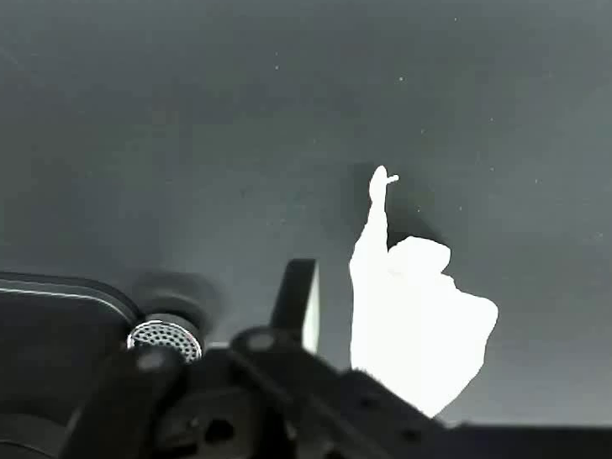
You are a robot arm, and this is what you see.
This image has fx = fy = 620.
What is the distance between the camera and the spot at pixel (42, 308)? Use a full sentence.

In this image, the depth of the spot at pixel (42, 308) is roughly 77.6 cm.

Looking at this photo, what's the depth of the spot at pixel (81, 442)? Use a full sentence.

Measured from the camera, the spot at pixel (81, 442) is 9.2 cm away.

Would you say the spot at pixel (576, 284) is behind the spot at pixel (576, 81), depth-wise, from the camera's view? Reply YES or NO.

YES

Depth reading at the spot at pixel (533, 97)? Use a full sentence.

The depth at the spot at pixel (533, 97) is 58.5 cm.

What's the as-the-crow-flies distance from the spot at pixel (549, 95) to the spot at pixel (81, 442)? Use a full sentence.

The 3D distance between the spot at pixel (549, 95) and the spot at pixel (81, 442) comes to 58.2 cm.

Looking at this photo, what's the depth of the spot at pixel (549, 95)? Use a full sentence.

From the lens, the spot at pixel (549, 95) is about 58.2 cm away.

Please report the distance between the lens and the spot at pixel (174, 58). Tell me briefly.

The depth of the spot at pixel (174, 58) is 60.8 cm.

